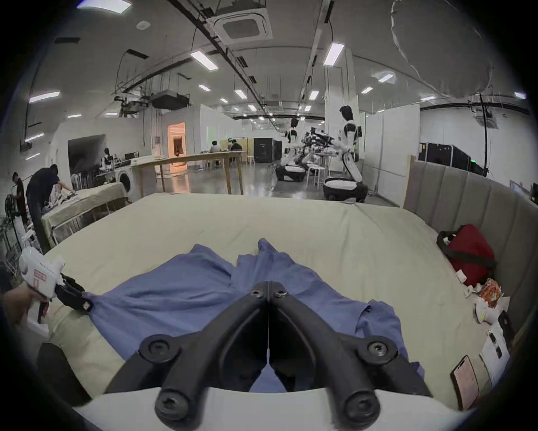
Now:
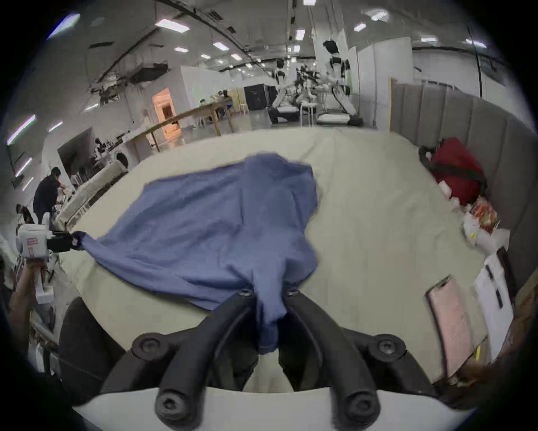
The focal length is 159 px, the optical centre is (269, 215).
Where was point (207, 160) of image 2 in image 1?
[229, 229]
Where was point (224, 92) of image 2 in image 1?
[234, 140]
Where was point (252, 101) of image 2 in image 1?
[259, 154]
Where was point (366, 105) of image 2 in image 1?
[369, 170]
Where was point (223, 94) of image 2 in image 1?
[232, 142]
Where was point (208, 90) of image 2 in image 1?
[220, 135]
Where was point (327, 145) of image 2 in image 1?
[359, 232]
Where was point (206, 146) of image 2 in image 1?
[222, 205]
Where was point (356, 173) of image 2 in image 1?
[394, 273]
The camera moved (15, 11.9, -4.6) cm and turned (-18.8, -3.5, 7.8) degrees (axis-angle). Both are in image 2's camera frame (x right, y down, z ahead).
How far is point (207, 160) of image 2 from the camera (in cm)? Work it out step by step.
In image 1: (229, 229)
Lens distortion: too large to triangulate
Estimated depth ≈ 64.3 cm
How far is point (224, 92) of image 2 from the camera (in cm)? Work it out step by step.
In image 1: (234, 140)
Lens distortion: too large to triangulate
Estimated depth ≈ 522.9 cm
